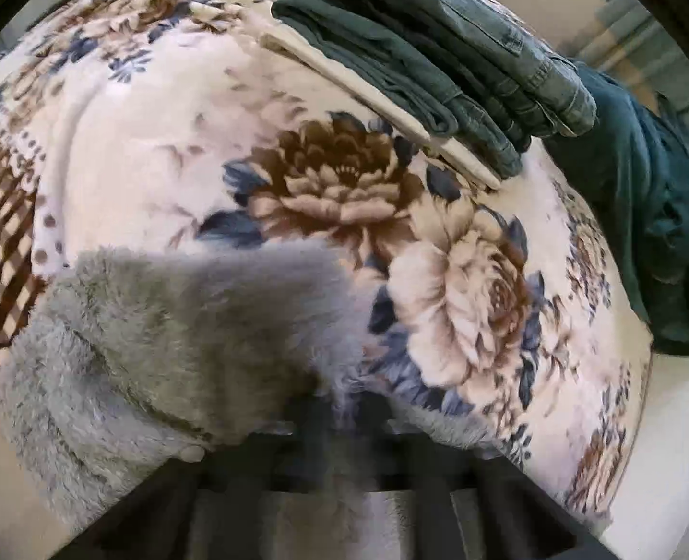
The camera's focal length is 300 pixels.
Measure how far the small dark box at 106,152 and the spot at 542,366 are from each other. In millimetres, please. No small dark box visible.
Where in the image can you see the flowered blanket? 341,178
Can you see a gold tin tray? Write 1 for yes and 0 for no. 0
